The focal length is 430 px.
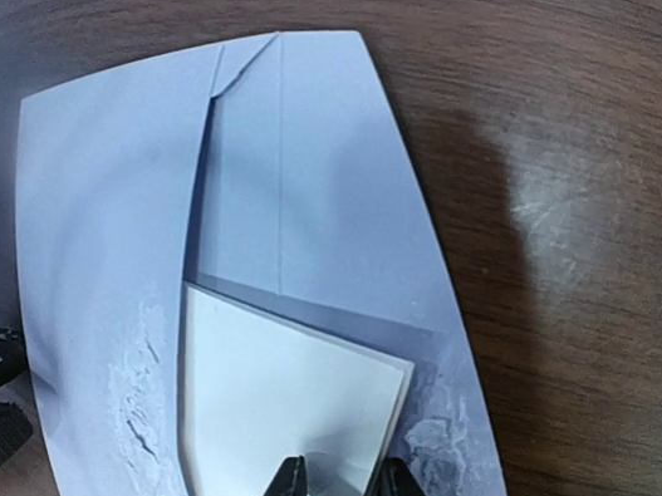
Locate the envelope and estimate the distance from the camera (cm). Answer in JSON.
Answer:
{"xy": [317, 166], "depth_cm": 9.2}

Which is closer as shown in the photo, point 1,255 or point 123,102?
point 123,102

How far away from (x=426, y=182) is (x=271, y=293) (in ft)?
0.14

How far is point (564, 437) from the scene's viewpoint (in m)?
0.08

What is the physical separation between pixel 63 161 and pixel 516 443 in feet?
0.51

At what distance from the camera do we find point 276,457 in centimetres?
9.8

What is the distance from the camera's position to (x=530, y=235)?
0.264 ft

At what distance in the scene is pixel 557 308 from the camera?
7.9 cm

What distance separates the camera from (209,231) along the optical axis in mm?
101

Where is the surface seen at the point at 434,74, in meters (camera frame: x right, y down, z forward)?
(0.022, -0.037, 0.084)

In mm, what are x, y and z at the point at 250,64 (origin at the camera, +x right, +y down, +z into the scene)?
(-20, -45, 96)

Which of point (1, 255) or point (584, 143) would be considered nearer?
point (584, 143)

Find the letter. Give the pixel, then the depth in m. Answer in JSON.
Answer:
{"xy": [279, 417], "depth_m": 0.096}

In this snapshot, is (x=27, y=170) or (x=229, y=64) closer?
(x=229, y=64)

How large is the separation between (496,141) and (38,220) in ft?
0.48

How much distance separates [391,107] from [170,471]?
11.9 cm

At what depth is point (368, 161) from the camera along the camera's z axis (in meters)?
0.09

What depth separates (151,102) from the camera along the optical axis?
106 mm

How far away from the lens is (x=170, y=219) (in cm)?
10.3
